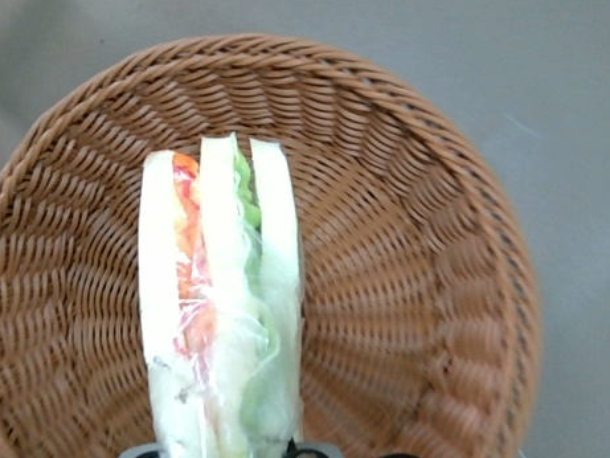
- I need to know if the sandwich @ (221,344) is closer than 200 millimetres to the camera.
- Yes
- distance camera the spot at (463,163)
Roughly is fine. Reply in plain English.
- Roughly 247 millimetres from the viewpoint.
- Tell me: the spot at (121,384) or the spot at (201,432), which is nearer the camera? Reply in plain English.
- The spot at (201,432), it seems.
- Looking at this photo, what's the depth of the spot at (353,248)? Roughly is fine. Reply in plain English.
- Roughly 292 millimetres from the viewpoint.
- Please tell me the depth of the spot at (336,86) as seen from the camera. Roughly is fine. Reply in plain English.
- It's about 256 millimetres away.
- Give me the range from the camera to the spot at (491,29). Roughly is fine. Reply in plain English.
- Roughly 305 millimetres.
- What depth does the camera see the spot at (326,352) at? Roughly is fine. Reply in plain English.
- 294 millimetres.
